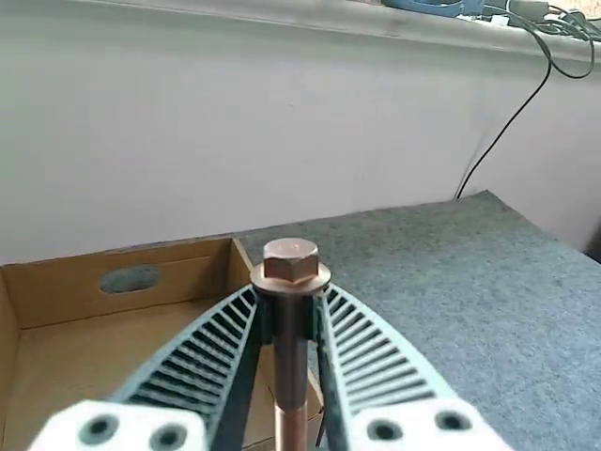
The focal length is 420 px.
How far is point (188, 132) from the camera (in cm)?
42.0
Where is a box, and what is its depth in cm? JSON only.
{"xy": [73, 338], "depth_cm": 34.5}
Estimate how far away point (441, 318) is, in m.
0.44
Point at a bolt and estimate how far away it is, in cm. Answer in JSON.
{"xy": [291, 258], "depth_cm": 10.8}
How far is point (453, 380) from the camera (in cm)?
36.8
